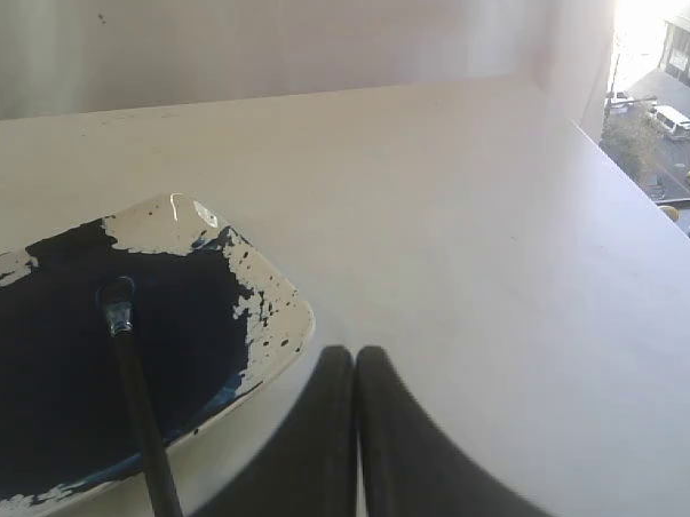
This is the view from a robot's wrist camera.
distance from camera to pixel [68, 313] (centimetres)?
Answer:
approximately 38.7 centimetres
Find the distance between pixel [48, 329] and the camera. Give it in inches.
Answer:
approximately 14.7 inches
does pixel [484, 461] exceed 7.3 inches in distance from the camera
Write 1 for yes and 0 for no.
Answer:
1
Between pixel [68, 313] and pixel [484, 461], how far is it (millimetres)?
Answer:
approximately 283 millimetres
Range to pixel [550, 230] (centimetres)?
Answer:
approximately 44.2 centimetres
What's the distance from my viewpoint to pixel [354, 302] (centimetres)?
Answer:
approximately 38.8 centimetres
